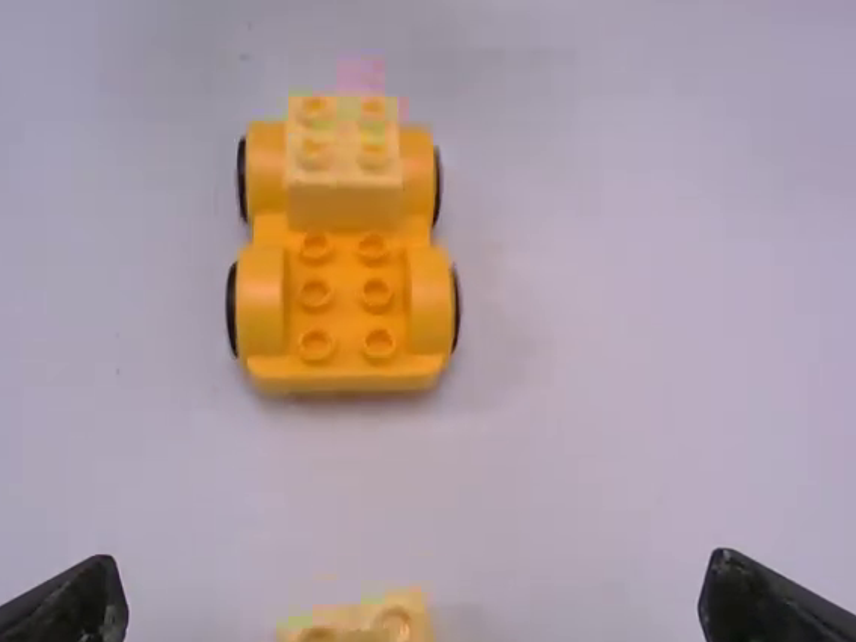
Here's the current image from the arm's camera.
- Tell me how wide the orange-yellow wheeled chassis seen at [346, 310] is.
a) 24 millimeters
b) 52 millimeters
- b
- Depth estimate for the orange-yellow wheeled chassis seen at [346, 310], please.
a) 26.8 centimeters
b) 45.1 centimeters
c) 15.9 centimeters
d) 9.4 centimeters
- c
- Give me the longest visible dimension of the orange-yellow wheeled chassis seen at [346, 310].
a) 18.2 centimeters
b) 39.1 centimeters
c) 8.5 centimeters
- c
